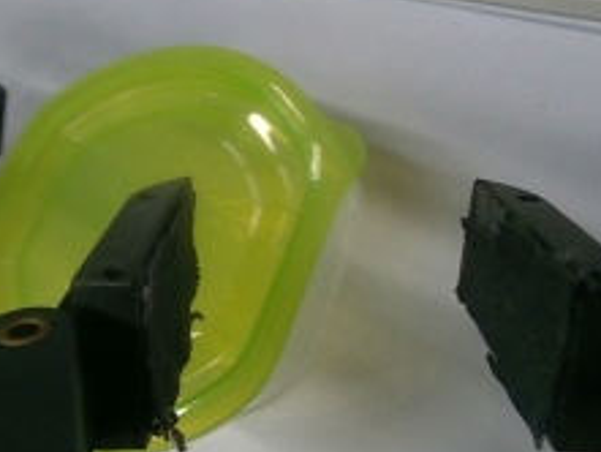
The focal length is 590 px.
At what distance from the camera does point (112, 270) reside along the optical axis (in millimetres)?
74

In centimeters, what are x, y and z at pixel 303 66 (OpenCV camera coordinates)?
(0.1, -6.1, 22.2)

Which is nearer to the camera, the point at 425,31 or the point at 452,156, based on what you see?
the point at 452,156

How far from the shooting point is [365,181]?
196mm

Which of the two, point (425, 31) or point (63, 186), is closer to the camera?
point (63, 186)

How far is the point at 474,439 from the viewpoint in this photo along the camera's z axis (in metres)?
0.16

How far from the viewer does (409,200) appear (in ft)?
0.62

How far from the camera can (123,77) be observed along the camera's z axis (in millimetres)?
158

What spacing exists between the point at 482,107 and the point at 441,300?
0.07m

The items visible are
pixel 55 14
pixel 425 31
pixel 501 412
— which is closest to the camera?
pixel 501 412

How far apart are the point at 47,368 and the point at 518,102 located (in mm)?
167

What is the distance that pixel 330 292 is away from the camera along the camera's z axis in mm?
184

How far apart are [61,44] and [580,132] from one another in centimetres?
23.1

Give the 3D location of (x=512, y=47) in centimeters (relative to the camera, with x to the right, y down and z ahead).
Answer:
(7.0, -5.9, 19.6)

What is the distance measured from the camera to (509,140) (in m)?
0.18

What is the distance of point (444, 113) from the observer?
196 millimetres

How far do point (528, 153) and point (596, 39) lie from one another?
4.5 centimetres

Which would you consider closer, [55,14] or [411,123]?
[411,123]

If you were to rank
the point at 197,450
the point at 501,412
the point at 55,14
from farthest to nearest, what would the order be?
the point at 55,14
the point at 197,450
the point at 501,412

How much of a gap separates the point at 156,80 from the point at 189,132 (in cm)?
1.8

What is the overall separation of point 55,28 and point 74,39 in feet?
0.06

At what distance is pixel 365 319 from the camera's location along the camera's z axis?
178 millimetres

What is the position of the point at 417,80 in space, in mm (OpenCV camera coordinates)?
(40, -50, 203)
